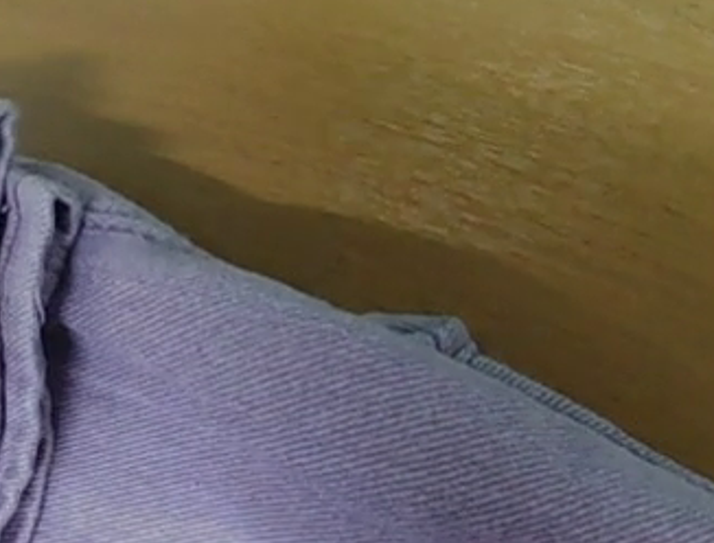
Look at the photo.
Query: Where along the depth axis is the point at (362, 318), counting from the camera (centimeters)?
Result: approx. 17.4 cm
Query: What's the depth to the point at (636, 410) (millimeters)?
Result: approx. 167 mm
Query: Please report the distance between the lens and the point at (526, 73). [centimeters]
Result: approx. 18.6 cm
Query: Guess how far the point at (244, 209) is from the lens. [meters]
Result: approx. 0.193 m
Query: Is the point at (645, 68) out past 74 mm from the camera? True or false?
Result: true
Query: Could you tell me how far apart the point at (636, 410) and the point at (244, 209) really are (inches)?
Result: approx. 3.5 in
